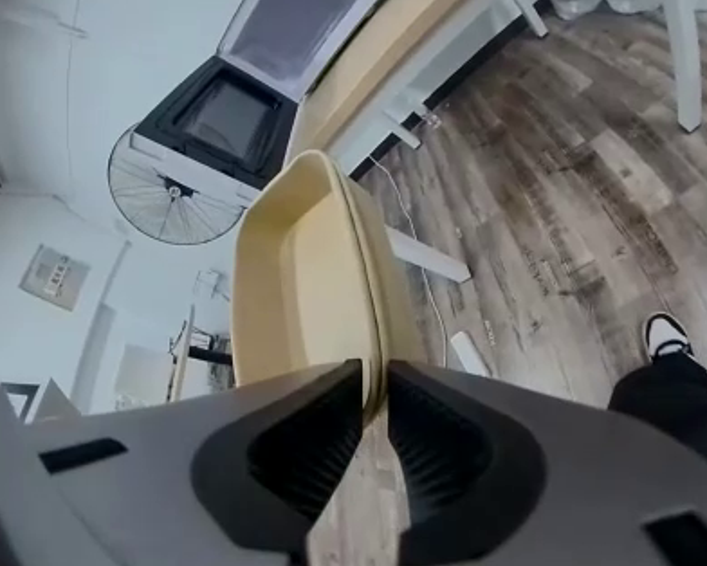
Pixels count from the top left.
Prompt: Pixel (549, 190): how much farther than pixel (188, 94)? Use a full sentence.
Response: From the viewpoint, pixel (549, 190) is farther than pixel (188, 94) by approximately 15.8 inches.

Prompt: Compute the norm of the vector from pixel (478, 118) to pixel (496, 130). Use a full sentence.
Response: A straight line from pixel (478, 118) to pixel (496, 130) would be 6.6 inches long.

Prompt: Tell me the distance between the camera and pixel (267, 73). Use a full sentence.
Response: As far as I can tell, pixel (267, 73) is 21.4 inches from the camera.

